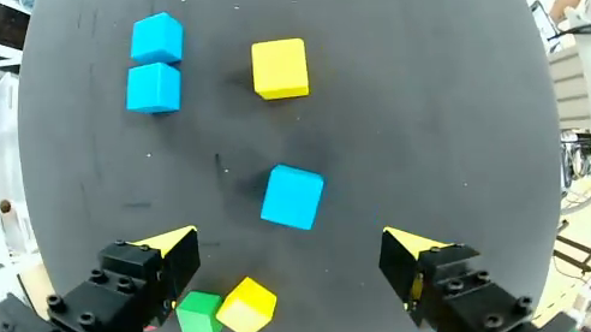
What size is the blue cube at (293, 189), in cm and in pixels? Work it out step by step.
Actual size: about 3.2 cm
Edges: (285, 224), (299, 170)
Apparent size = sqrt((299 - 285)^2 + (224 - 170)^2) = 56 px
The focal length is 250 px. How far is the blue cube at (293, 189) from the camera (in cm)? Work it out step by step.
Depth = focal length * actual size / apparent size = 250 * 3.2 / 56 = 14.3 cm
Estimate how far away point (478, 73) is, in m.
0.155
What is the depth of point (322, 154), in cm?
16.7
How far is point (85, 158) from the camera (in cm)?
19.0
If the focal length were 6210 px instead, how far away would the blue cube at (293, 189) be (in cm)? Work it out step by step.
Depth = focal length * actual size / apparent size = 6210 * 3.2 / 56 = 354.9 cm
